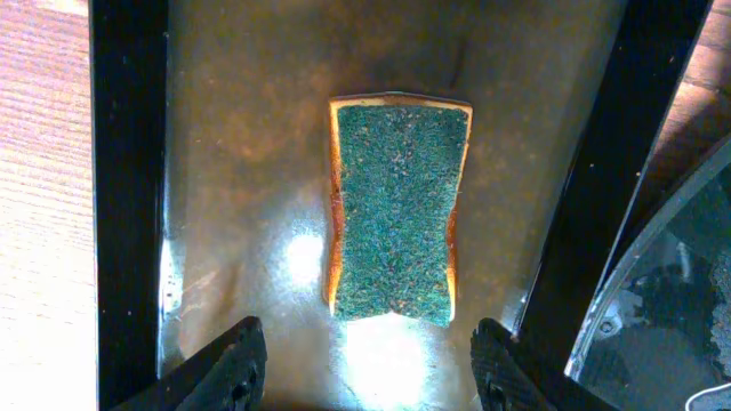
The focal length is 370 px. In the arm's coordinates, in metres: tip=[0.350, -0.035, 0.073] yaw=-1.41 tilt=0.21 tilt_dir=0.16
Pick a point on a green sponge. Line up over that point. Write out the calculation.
Green sponge: at (400, 211)
Spot straight below the gripper: (366, 256)
Gap right in the picture ≈ 0.013 m
Gap up in the picture ≈ 0.019 m
Picture right, in the arm's axes = (cos(yaw), sin(yaw)) = (cos(-1.41), sin(-1.41)) = (0.160, -0.987)
Picture up, in the arm's axes = (-sin(yaw), cos(yaw)) = (0.987, 0.160)
Move = gap right × picture right + gap up × picture up = 0.013 × (0.160, -0.987) + 0.019 × (0.987, 0.160) = (0.021, -0.010) m
New position = tip + move = (0.350, -0.035) + (0.021, -0.010) = (0.371, -0.045) m
Distance to move = √(0.021² + (-0.010)²) = 0.023 m
Lined up already (within 0.02 m)? 0.023 ≥ 0.02, so no
